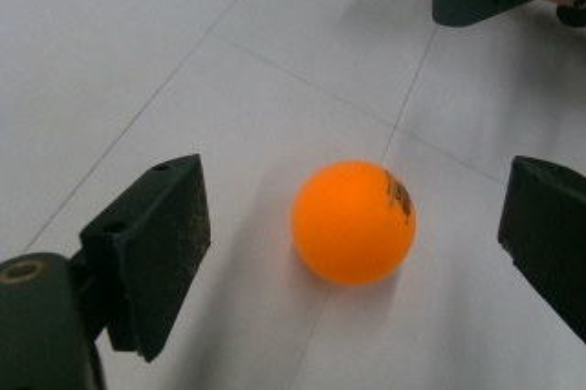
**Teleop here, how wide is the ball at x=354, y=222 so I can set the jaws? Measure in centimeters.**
3.7 centimeters

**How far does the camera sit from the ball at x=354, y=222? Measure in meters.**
0.113 meters

